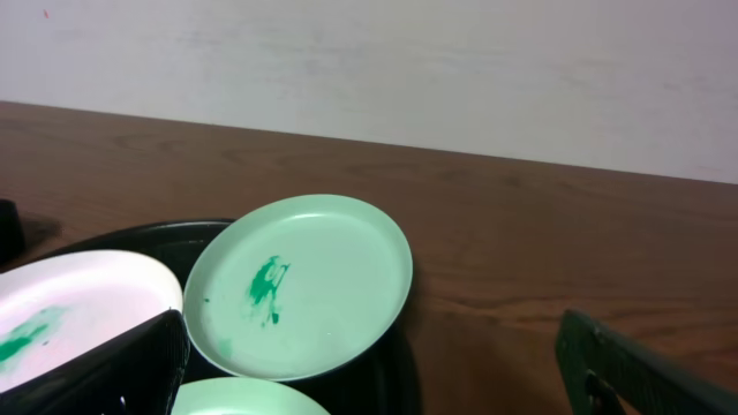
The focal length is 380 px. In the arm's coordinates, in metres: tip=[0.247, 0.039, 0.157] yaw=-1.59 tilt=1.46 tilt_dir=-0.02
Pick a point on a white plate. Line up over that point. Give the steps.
White plate: pixel (77, 297)
Spot straight below the gripper: below the picture
Gap right in the picture ≈ -0.242 m
Gap up in the picture ≈ 0.164 m
Picture right, in the arm's axes = (cos(yaw), sin(yaw)) = (cos(-1.59), sin(-1.59)) = (-0.019, -1.000)
Picture up, in the arm's axes = (-sin(yaw), cos(yaw)) = (1.000, -0.019)
Move = gap right · picture right + gap up · picture up = -0.242 · (-0.019, -1.000) + 0.164 · (1.000, -0.019) = (0.169, 0.239) m
Target = tip + move = (0.247, 0.039) + (0.169, 0.239) = (0.416, 0.278) m
Distance to move = √(0.169² + 0.239²) = 0.293 m
Already lined up (within 0.02 m)? 0.293 ≥ 0.02, so no
